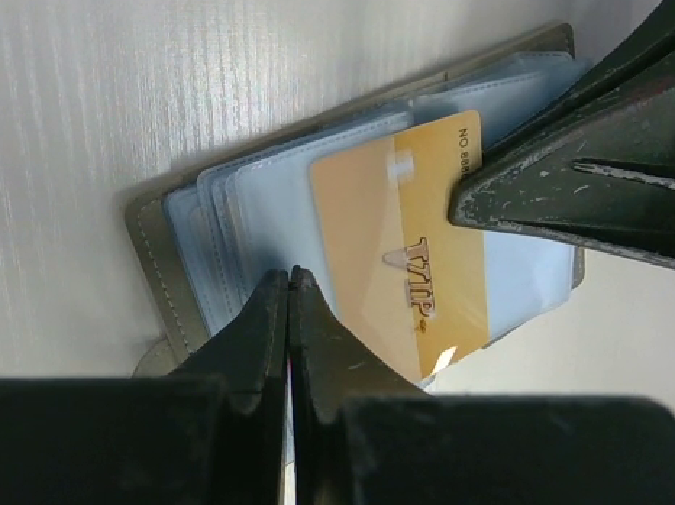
Is the gold VIP card at (397, 251) over to the right of my hand? True or false?
Answer: true
Given the whole card holder at (246, 217), is the gold VIP card at (397, 251) left or right of it in the image?
Answer: right
